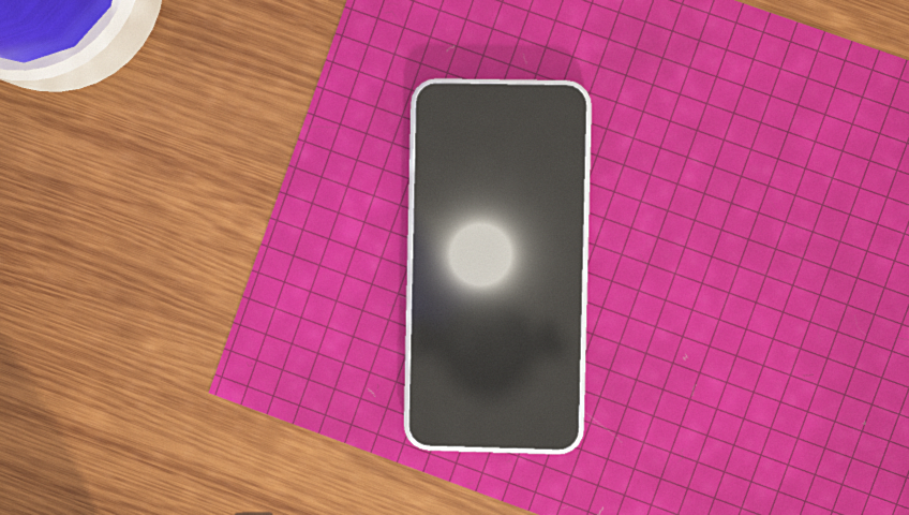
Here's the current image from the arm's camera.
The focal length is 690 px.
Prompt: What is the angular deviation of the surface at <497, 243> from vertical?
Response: Approx. 90°

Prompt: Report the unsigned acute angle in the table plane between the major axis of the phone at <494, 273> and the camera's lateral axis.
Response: Approx. 89°

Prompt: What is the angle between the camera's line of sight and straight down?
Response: Approx. 2°

